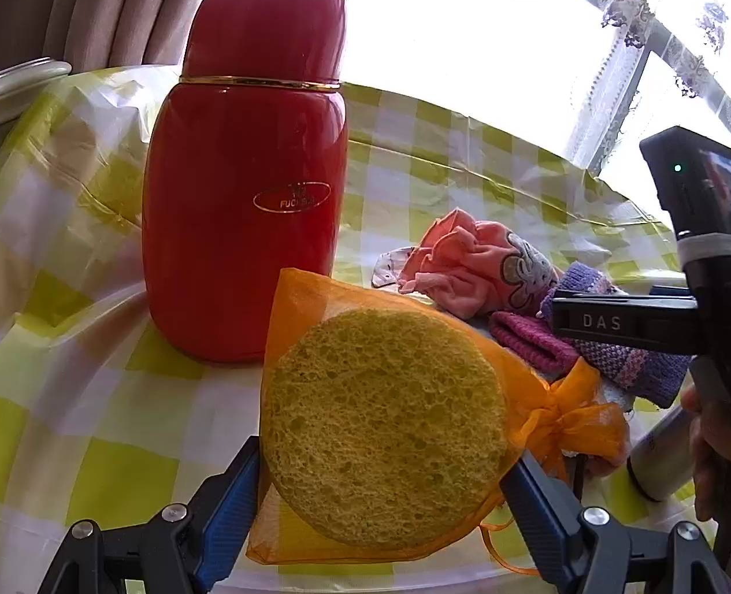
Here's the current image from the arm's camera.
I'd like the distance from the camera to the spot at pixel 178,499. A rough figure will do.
About 14 cm from the camera.
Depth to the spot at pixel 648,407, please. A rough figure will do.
It's 29 cm away.
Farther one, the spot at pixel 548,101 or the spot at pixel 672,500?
The spot at pixel 548,101, it's more distant.
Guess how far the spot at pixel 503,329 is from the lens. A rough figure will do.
25 cm.
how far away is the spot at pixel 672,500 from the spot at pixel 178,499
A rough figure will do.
I'd say 38 cm.
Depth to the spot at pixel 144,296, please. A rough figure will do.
Maybe 24 cm.
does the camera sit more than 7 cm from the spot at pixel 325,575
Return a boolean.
true
